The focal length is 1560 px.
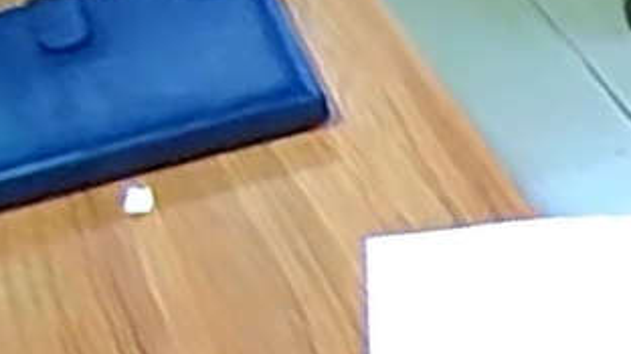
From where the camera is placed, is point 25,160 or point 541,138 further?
point 541,138

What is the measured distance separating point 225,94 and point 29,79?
0.294 ft

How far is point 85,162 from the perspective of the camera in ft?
2.304

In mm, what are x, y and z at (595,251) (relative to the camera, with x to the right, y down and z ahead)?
(120, 32, 661)

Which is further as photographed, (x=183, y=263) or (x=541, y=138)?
(x=541, y=138)

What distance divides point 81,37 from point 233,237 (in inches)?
5.59

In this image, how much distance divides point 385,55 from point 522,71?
1004 millimetres

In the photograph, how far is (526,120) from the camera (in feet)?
5.558

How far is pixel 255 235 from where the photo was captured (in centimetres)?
67.6

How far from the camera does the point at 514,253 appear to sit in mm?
664

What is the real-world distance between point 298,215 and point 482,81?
107.8cm

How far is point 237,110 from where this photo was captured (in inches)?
28.11

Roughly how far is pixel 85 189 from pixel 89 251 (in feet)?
0.174

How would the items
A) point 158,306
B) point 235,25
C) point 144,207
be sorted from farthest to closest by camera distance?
point 235,25
point 144,207
point 158,306

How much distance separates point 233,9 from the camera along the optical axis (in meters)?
0.778

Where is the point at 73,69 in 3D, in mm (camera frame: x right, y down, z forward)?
(-110, -49, 738)

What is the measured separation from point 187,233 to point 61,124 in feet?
0.272

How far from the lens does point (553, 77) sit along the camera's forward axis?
176.1cm

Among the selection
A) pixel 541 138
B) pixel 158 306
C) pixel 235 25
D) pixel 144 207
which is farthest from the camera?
pixel 541 138

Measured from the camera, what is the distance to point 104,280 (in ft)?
2.104

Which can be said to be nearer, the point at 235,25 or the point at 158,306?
the point at 158,306

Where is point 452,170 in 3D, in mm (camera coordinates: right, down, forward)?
(61, -3, 693)

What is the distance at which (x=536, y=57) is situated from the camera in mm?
1793
